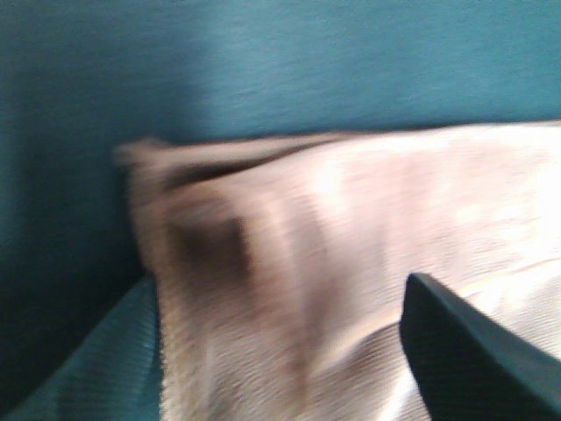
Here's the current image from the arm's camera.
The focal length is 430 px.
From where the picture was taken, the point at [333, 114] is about 5.6 inches away.
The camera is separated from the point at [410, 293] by 4.4 inches.
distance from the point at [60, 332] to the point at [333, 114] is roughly 3.9 inches
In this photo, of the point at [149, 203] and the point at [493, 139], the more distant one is the point at [493, 139].
